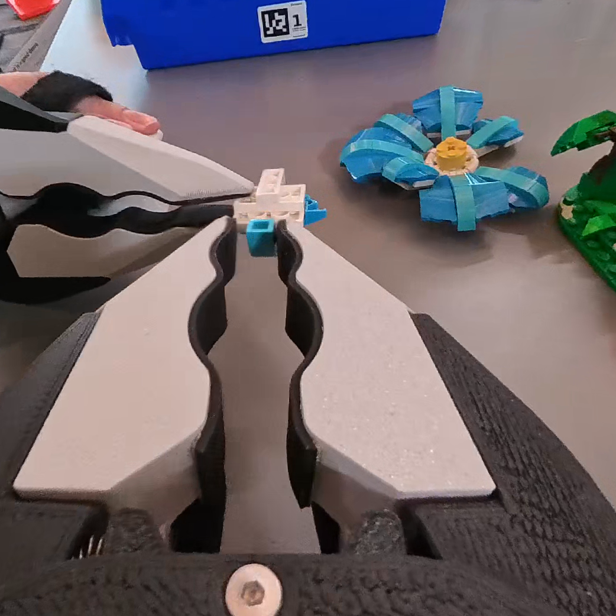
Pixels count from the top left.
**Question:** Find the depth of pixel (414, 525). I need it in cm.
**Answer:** 6.6 cm

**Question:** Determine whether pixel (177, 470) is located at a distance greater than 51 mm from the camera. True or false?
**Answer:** true

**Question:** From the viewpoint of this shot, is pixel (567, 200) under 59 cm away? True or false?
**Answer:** true

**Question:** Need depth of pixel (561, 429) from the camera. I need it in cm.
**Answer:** 18.7 cm

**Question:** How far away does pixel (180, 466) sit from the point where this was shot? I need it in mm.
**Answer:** 69 mm

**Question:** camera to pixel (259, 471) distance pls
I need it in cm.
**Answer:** 17.9 cm

